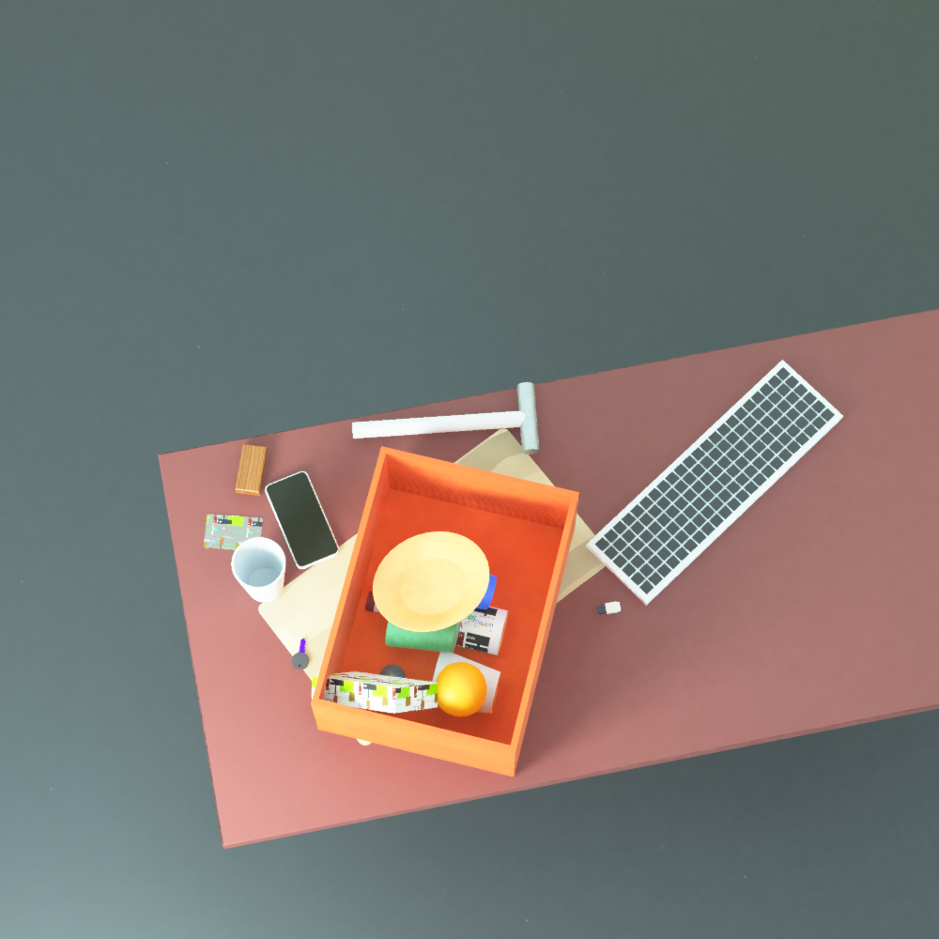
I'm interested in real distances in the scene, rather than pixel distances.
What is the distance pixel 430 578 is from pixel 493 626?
0.408 ft

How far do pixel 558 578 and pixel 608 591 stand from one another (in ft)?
0.603

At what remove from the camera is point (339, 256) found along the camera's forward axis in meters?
4.606

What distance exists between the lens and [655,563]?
11.968 feet

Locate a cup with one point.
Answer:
(260,568)

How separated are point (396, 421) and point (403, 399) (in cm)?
79.7

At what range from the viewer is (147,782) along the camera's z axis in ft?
14.045

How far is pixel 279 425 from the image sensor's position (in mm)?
4496

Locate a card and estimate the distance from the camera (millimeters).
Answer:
(230, 531), 3686 millimeters

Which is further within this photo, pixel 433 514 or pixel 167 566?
pixel 167 566

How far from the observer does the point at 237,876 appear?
422.7cm

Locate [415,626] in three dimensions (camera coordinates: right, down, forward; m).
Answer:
(-0.078, 0.227, 3.463)

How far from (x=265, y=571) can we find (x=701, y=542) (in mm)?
667

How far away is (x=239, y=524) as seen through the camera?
368.9 cm

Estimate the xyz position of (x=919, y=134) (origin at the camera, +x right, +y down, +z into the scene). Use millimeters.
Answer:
(878, -653, 4682)

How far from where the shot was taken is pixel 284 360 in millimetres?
4538

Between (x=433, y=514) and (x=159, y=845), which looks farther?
(x=159, y=845)

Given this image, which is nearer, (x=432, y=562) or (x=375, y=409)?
(x=432, y=562)

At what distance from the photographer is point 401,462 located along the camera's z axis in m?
3.567
